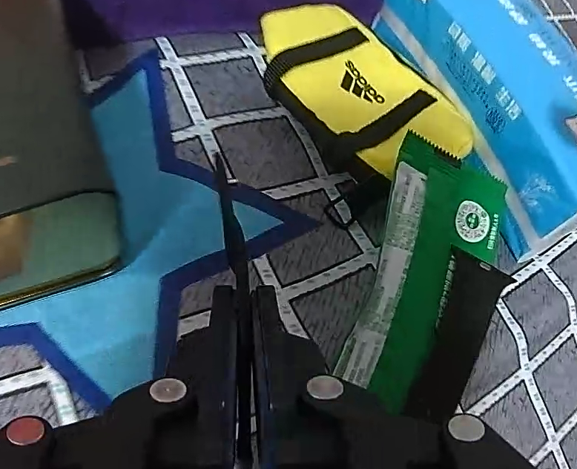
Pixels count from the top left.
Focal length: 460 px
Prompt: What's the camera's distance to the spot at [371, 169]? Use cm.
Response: 17.5 cm

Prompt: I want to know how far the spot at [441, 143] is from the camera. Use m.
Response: 0.183 m

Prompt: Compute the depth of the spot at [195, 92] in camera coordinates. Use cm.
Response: 19.5 cm

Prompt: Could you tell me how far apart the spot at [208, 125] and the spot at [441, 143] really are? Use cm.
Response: 10.0 cm

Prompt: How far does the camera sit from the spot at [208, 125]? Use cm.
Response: 19.0 cm

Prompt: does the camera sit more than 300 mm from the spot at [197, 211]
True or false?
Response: false

